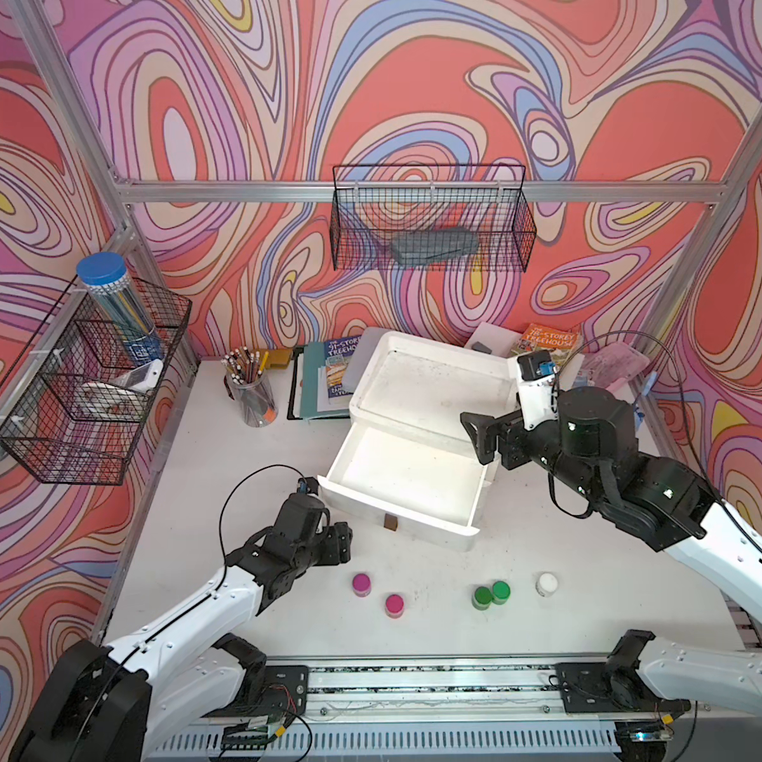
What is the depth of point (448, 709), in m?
0.739
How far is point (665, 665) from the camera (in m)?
0.606
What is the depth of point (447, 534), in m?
0.695
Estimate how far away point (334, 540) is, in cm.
77.2
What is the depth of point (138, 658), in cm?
44.8
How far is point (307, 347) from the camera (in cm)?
121.3
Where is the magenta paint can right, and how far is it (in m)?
(394, 605), 0.809 m
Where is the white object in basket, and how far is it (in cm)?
(137, 380), 74.1 cm
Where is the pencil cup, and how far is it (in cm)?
(244, 367), 100.3 cm
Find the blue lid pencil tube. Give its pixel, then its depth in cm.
(105, 274), 70.2 cm
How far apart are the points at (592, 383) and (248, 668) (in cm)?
93.1
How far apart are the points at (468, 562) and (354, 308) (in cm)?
64.4
